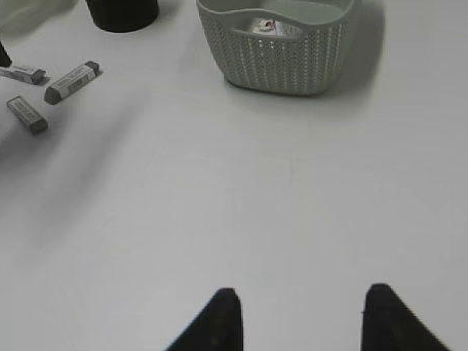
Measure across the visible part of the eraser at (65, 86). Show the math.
Real size: about 6.4 cm
Opposite edges: (44, 100), (97, 65)
Size in pixels = sqrt((97 - 44)^2 + (100 - 65)^2) = 64 px
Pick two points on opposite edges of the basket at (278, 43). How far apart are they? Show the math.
Real size: about 13.6 cm
Opposite edges: (208, 43), (351, 43)
Size in pixels = 351 - 208 = 143 px
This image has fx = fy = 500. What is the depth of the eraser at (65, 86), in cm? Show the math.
Distance from the camera = focal length * real size / size in pixels = 500 * 6.4 / 64 = 50.0 cm
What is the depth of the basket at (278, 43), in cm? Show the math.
Distance from the camera = focal length * real size / size in pixels = 500 * 13.6 / 143 = 47.6 cm
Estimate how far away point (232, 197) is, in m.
0.431
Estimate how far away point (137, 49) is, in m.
0.559
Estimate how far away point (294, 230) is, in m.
0.410
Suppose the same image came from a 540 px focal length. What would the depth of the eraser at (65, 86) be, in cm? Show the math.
Distance from the camera = focal length * real size / size in pixels = 540 * 6.4 / 64 = 54.0 cm
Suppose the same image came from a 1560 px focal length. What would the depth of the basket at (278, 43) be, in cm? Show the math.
Distance from the camera = focal length * real size / size in pixels = 1560 * 13.6 / 143 = 148.4 cm
